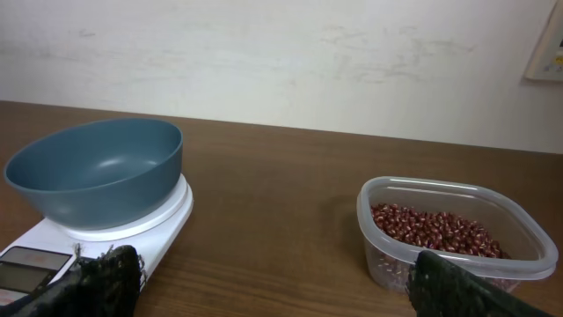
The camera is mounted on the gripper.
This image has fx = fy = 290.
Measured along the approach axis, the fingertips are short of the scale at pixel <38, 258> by 13.8 centimetres.
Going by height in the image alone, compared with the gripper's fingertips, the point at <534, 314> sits lower.
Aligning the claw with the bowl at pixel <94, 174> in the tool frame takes 24.0 centimetres left and 10.0 centimetres down.
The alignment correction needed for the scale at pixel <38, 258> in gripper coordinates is 23.7 centimetres left and 13.3 centimetres down.
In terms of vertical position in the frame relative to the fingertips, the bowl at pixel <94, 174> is further up.
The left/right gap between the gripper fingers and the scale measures 23.7 centimetres left.
